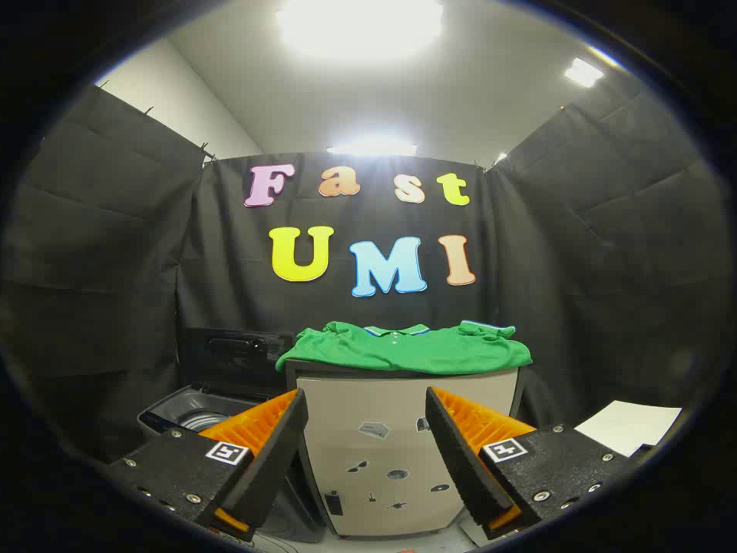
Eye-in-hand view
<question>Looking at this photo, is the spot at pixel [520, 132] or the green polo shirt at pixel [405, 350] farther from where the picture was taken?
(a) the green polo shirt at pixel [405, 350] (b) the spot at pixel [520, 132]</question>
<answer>b</answer>
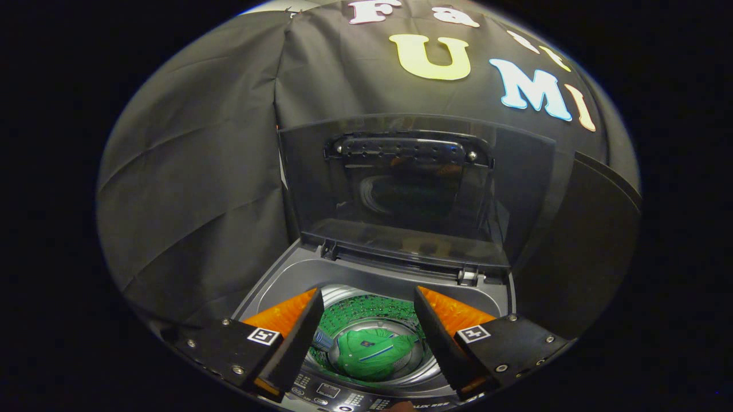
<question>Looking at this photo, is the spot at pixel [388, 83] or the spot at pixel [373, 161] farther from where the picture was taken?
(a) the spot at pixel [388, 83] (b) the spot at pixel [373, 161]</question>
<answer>a</answer>
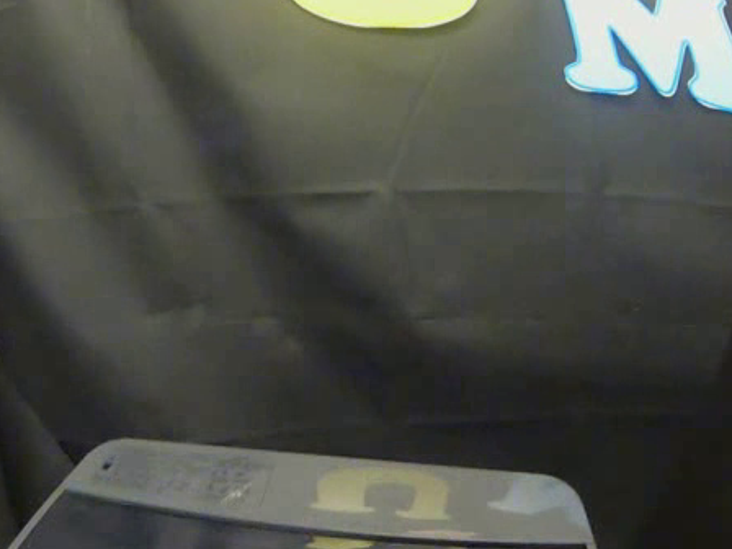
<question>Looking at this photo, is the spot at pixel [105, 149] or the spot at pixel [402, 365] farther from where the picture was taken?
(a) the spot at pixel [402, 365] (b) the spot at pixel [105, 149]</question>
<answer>a</answer>
